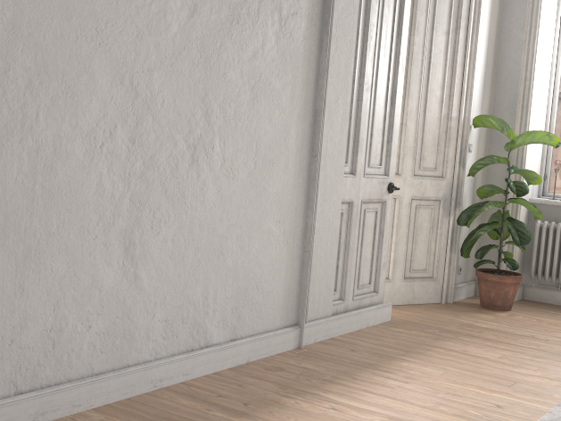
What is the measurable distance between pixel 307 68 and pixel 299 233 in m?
0.98

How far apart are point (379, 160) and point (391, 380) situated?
1829 mm

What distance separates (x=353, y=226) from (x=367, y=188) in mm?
293

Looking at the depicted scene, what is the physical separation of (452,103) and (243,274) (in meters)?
3.03

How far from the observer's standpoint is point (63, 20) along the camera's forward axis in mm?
3170

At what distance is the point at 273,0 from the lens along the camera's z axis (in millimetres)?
4299

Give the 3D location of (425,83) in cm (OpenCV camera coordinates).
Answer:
(119, -104, 642)

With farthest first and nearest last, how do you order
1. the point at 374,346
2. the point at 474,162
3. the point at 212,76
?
the point at 474,162, the point at 374,346, the point at 212,76

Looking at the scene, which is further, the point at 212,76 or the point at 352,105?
the point at 352,105

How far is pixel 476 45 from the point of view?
6632mm

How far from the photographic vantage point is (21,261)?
3.14 meters

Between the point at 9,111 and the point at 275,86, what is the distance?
5.70 feet

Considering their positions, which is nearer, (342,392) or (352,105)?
(342,392)

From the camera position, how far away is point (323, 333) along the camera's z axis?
16.7 feet

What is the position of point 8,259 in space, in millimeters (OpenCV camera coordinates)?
(-1054, 188, 3088)

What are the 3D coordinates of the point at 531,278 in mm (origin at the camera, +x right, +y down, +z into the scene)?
(2276, 619, 7152)

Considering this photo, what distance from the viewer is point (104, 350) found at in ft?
11.7

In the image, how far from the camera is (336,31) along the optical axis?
4.87 meters

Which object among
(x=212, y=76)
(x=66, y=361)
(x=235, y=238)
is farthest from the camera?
(x=235, y=238)

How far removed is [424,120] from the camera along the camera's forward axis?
6.45m

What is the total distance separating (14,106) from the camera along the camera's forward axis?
9.94ft

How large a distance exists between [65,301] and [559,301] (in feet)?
16.8
